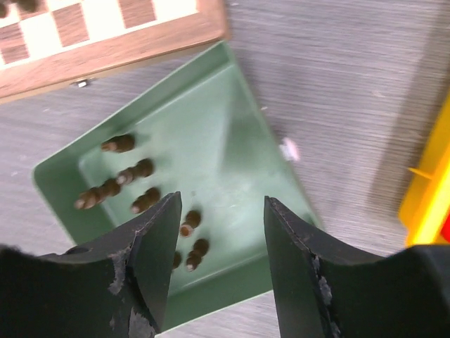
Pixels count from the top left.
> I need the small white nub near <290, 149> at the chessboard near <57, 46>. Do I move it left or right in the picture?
left
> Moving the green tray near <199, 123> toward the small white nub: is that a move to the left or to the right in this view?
right
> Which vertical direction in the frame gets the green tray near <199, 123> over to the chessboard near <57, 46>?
up
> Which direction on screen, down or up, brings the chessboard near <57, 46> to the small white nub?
down
